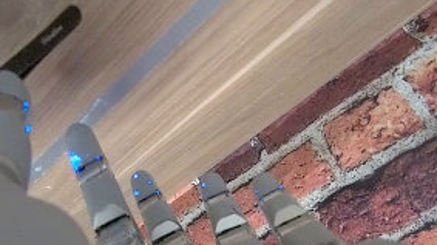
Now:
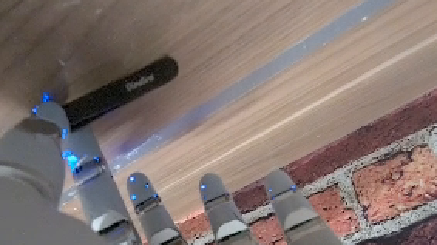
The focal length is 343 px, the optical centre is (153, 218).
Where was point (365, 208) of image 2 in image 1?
[338, 158]
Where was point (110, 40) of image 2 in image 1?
[16, 0]
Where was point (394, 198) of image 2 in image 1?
[364, 142]
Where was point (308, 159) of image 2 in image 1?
[281, 121]
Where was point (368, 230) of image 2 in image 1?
[343, 177]
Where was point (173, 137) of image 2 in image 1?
[121, 101]
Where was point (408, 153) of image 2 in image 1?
[374, 97]
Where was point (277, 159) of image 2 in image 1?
[248, 123]
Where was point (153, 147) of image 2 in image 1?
[103, 112]
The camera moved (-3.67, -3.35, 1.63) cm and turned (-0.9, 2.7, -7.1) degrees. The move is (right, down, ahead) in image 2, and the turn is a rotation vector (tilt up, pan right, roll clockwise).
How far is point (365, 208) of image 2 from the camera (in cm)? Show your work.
Match in image 1: (338, 158)
Lens distortion: small
Without the rotation = (338, 158) rotated by (0.9, -2.7, 7.1) degrees = (324, 176)
Disparity in x = 324 - 365 = -41 px
Pixels from centre = 324 - 153 = 171 px
Depth = (focal length * move right - pixels from centre * move ahead) / disparity = (343 * (-3.67) - 171 * 1.63) / (-41) = (-1258.81 - 278.73) / (-41) = -1537.54 / (-41) = 37.5 cm
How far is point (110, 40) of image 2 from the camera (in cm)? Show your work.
Match in image 1: (16, 0)
Lens distortion: small, but non-square pixels can throw off triangulation
Depth ≈ 11.9 cm
